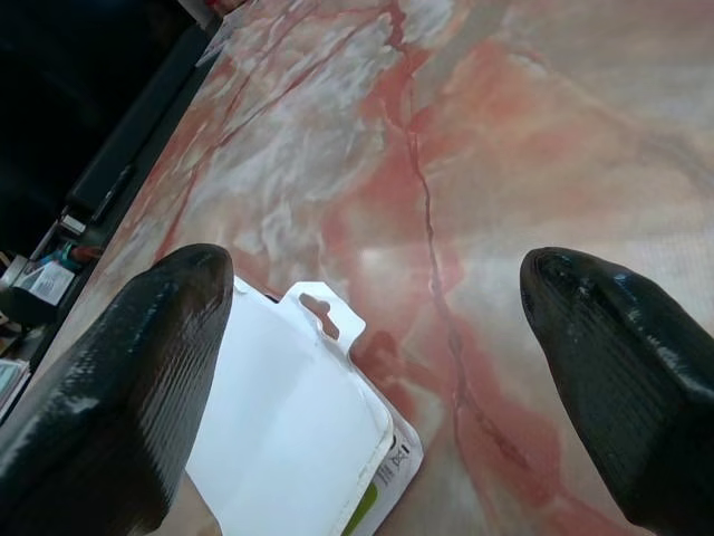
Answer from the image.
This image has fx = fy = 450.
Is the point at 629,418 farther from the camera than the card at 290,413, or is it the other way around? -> the card at 290,413
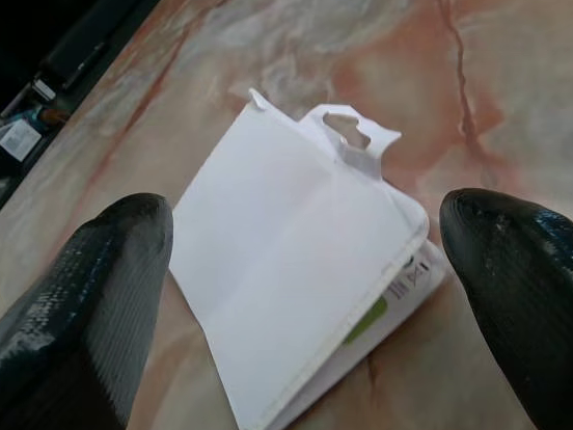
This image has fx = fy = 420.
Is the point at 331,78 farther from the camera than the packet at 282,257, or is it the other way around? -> the point at 331,78
